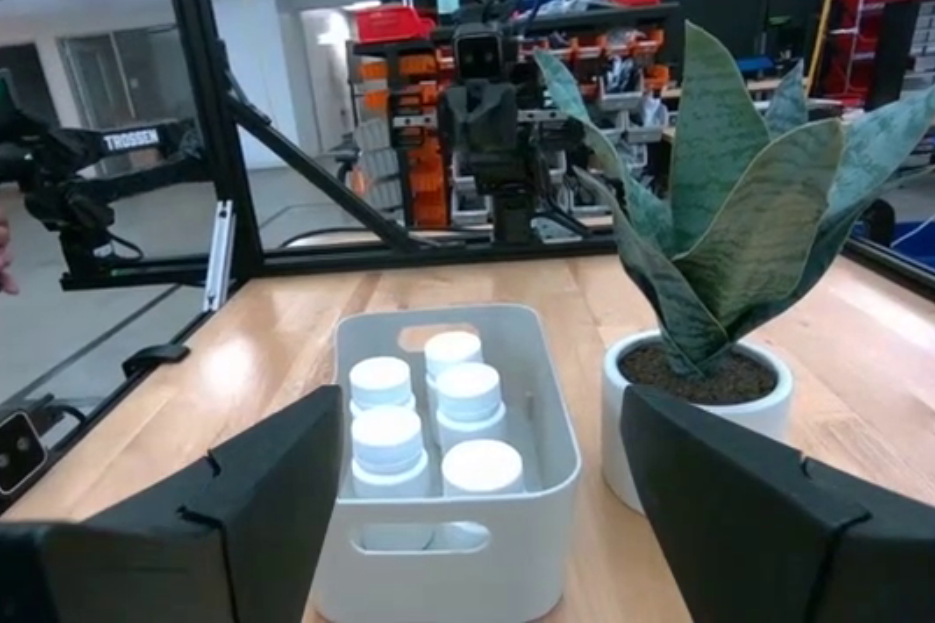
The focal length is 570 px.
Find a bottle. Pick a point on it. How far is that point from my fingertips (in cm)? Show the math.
Where the fingertips would meet: at (480, 406), depth ≈ 10.9 cm
Bottle: at (471, 406), depth ≈ 30.9 cm
Ahead = object depth − fingertip depth = 30.9 − 10.9 = 20.0 cm
Right of the fingertips ≈ 1.4 cm
Down from the fingertips ≈ 3.4 cm
Straight-line distance = √(ahead² + right² + down²) = √(20.0² + 1.4² + 3.4²) = 20.3 cm
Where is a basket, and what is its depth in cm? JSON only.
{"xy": [495, 585], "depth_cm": 23.7}
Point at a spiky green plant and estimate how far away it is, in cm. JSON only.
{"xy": [728, 248], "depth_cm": 23.2}
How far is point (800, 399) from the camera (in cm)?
39.6
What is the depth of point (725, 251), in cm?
23.5
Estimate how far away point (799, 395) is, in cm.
40.0
